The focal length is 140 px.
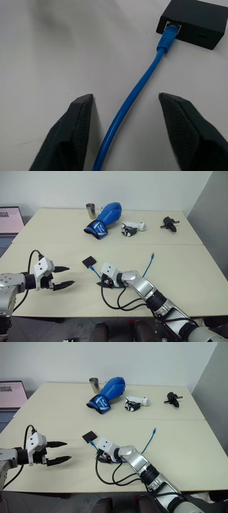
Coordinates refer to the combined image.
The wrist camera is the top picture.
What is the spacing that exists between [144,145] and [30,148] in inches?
2.96

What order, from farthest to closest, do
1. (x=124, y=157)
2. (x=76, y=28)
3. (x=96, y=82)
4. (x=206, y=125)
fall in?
(x=76, y=28) → (x=96, y=82) → (x=124, y=157) → (x=206, y=125)

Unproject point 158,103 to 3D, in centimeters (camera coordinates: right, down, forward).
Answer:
(3.4, 1.3, 10.6)

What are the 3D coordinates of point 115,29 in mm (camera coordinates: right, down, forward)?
(3, -64, 159)

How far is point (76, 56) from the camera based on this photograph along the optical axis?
13.6cm

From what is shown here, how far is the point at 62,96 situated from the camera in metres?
0.112

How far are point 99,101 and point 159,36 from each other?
0.097 meters

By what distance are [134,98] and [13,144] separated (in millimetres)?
88

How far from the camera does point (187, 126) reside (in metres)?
0.065

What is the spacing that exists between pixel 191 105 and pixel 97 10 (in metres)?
0.160

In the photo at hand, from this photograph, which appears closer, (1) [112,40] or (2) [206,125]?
(2) [206,125]

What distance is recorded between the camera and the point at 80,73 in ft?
0.408

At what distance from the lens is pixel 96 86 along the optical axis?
0.115 meters

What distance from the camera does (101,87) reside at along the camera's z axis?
114mm

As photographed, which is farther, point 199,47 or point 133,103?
point 199,47

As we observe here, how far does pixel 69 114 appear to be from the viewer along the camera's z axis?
69 millimetres

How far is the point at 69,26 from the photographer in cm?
16.1
